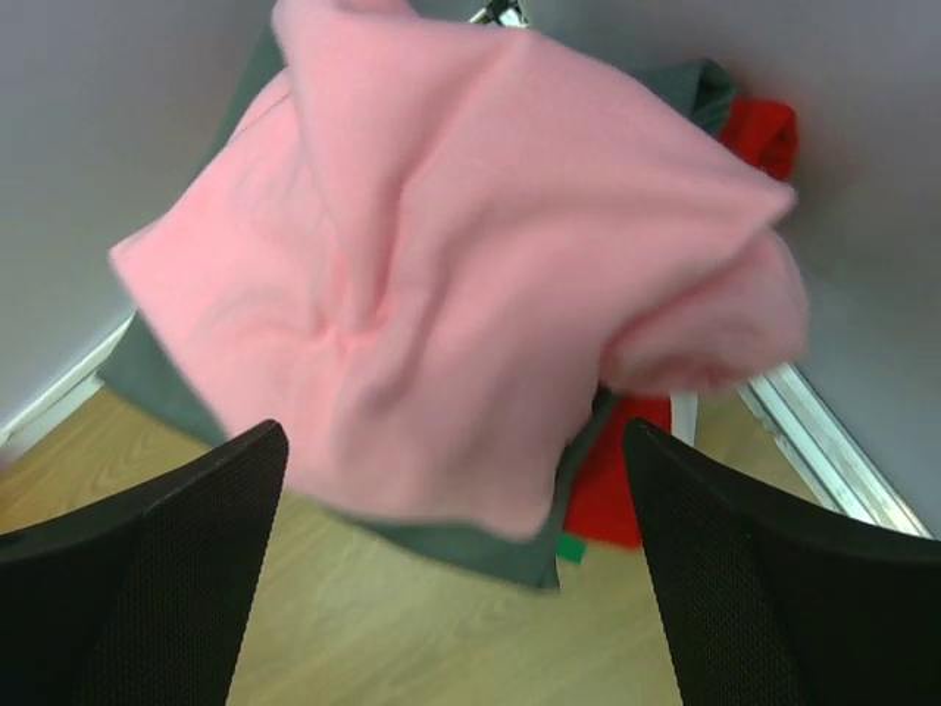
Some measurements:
(1) Tell me whether the jaws would still fall short of the pink cloth at pixel (449,216) once pushed 0.03 meters along their axis.
Solution: yes
